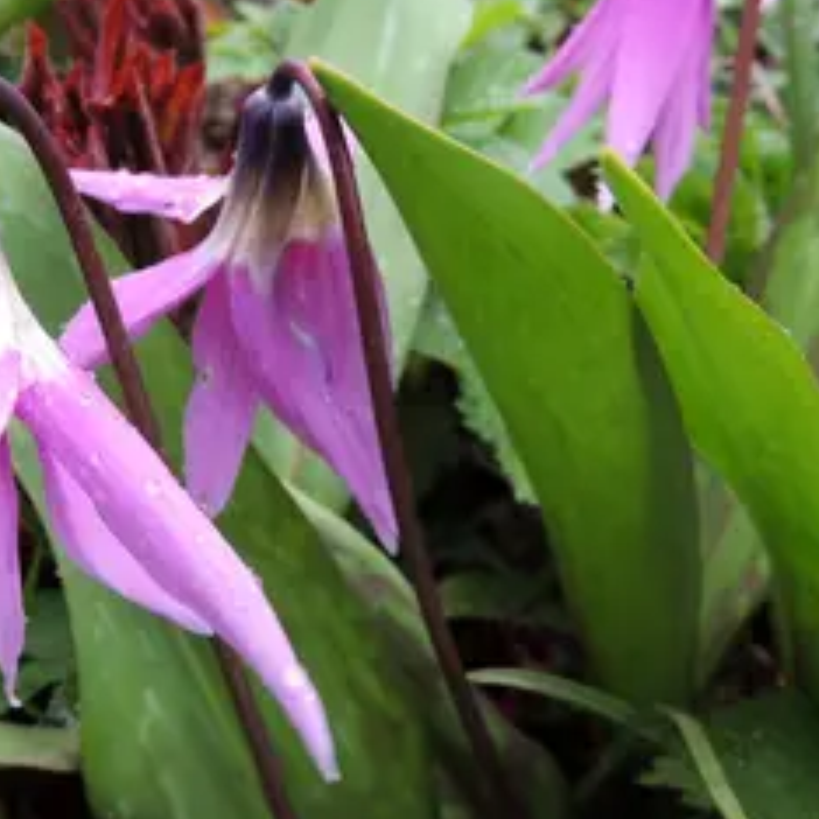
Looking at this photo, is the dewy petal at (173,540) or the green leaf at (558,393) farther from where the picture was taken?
green leaf
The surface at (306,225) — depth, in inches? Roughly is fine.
8
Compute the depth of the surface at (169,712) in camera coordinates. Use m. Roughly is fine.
0.22
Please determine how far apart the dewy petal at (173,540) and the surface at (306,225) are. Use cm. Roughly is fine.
5
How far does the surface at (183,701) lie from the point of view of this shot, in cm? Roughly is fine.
22
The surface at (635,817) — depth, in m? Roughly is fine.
0.26
